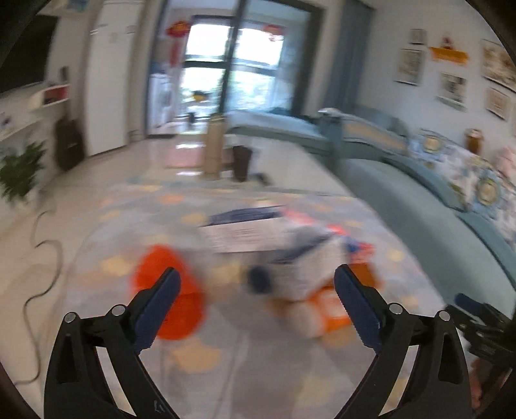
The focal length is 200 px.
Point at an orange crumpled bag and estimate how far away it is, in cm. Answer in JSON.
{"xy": [187, 307], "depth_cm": 19.6}
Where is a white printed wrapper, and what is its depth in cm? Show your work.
Location: (248, 237)
Endpoints: (243, 208), (246, 252)
Span in pixels = sqrt((246 - 243)^2 + (252 - 208)^2) = 44 px
Actual span ≈ 6.4 cm
Distance = focal length * actual span / span in pixels = 200 * 6.4 / 44 = 29.1 cm
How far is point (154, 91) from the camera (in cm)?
221.6
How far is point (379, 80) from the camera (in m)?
1.620
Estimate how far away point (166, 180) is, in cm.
50.7
